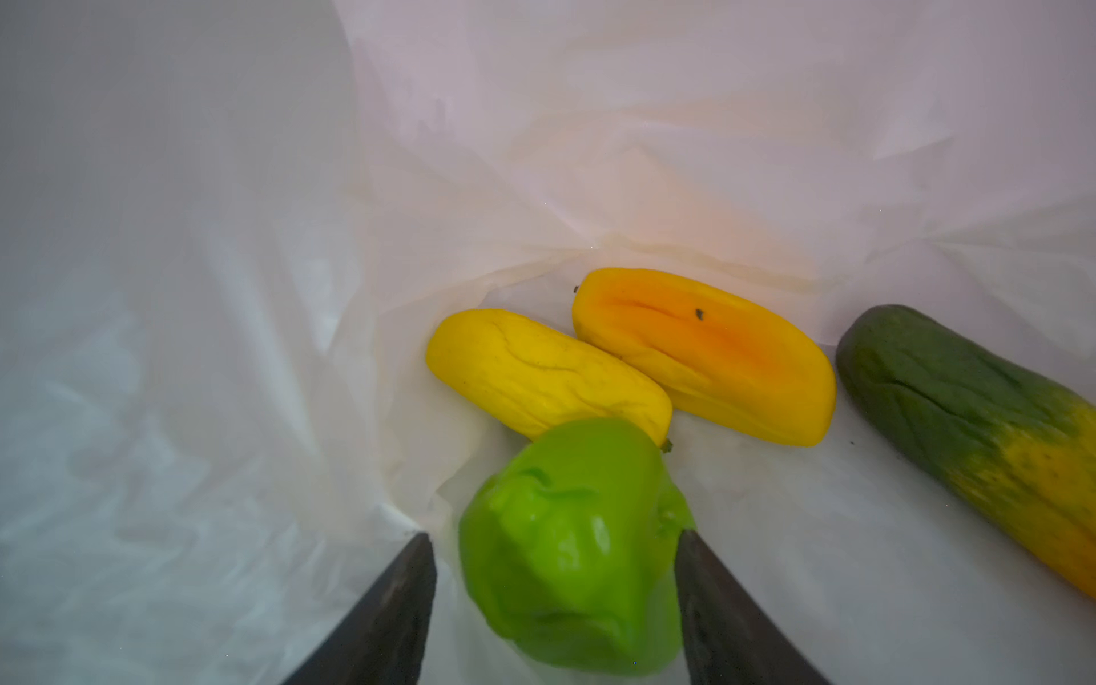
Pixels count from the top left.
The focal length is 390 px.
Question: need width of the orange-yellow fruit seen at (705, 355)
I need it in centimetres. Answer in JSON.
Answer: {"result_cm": 5.6}

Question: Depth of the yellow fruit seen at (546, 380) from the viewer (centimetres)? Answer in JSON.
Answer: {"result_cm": 17.3}

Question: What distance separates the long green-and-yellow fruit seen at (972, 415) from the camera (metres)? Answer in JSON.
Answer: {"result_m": 0.146}

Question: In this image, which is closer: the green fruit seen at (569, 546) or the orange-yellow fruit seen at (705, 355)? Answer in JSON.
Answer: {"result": "green fruit"}

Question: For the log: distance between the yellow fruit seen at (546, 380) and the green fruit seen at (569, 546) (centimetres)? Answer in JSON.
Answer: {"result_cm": 7.5}

